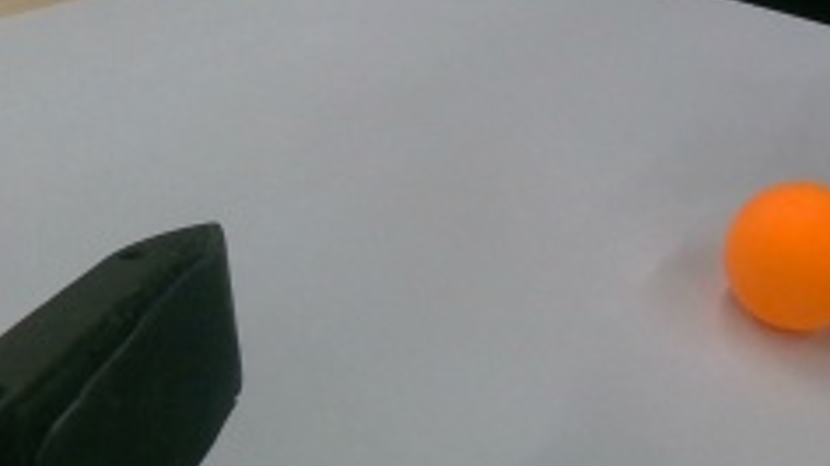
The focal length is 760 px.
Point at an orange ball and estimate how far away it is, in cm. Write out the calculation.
Pixel: (800, 236)
Endpoints: (801, 183), (801, 331)
Apparent size = 331 - 183 = 148 px
Physical size ≈ 3.9 cm
Depth = focal length × physical size / apparent size = 760 × 3.9 / 148 = 20.0 cm
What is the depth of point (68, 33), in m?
0.33
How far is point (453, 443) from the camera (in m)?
0.18
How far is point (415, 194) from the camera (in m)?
0.25
